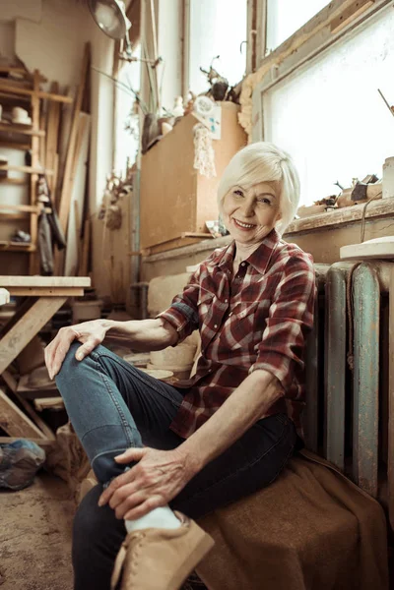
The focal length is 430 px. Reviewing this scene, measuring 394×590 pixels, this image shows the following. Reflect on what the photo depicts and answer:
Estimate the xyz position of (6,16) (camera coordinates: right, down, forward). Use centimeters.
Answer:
(-285, -418, 644)

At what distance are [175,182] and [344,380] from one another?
7.45 ft

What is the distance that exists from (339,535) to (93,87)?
6.98 metres

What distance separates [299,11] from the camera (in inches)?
91.3

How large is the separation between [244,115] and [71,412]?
88.6 inches

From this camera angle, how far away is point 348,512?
3.37ft

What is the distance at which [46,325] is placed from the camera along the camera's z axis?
4598 mm

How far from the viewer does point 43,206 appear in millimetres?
6168

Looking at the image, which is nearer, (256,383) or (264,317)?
(256,383)

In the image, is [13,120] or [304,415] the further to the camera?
[13,120]

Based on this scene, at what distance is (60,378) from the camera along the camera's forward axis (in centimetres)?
115

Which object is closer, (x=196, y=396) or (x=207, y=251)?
(x=196, y=396)

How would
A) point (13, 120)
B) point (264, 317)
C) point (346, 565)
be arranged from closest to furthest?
point (346, 565), point (264, 317), point (13, 120)

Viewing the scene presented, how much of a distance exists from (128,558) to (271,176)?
1.08 meters

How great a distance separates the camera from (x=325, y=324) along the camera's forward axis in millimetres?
1281

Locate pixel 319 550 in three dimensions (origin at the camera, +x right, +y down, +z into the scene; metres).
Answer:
(0.27, 0.56, 0.95)

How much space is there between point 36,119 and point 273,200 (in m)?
5.79

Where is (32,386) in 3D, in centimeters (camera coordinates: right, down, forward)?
(-113, 63, 296)

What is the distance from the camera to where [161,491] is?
0.88 m

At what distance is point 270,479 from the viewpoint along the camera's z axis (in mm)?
1109

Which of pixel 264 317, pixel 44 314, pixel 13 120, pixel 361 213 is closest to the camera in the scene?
pixel 264 317

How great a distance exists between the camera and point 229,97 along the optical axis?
2.80m

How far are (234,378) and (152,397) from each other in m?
0.27
